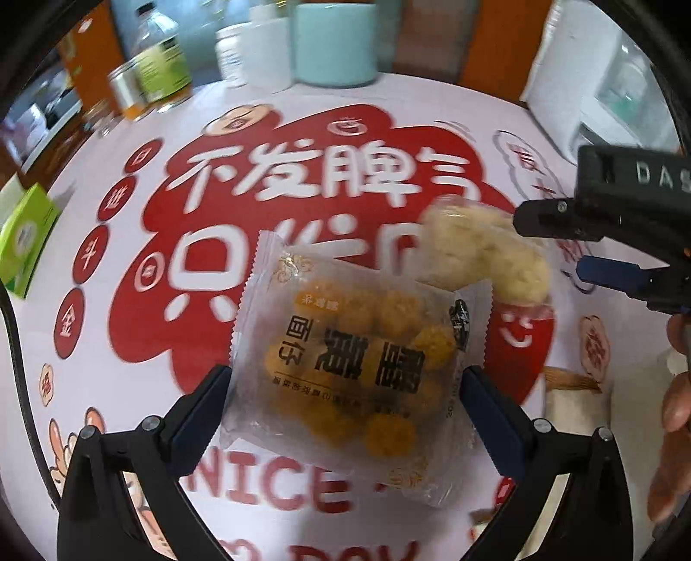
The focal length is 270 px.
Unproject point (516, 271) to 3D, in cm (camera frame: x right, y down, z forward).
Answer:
(9.9, -1.2, 12.8)

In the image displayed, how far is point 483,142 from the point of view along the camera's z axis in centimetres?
22.4

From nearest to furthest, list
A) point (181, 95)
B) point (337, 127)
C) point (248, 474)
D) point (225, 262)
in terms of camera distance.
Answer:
point (248, 474)
point (225, 262)
point (337, 127)
point (181, 95)

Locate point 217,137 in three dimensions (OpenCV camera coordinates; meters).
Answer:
(-0.128, -0.157, 0.213)

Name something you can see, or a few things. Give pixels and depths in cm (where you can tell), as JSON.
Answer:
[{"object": "pale packet", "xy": [484, 246], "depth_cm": 13.1}, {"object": "teal canister", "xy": [335, 43]}, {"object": "printed table mat", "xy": [137, 392], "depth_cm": 11.8}, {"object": "green box", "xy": [26, 242]}, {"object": "green-labelled bottle", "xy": [160, 61]}]

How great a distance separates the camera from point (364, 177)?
18.7 centimetres

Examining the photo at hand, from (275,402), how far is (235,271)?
86 mm

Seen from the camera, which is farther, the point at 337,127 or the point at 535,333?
the point at 337,127

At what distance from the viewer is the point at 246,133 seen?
0.213 m

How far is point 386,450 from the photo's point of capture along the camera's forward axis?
98mm

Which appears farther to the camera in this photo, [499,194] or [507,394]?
[499,194]

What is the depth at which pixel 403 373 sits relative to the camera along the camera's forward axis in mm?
104

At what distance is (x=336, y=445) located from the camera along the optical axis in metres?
0.099

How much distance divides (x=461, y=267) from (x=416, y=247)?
0.039 metres

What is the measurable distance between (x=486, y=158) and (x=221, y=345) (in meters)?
0.275

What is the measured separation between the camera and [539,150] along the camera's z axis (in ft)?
0.772

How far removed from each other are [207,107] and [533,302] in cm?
39.6

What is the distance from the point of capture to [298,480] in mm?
107
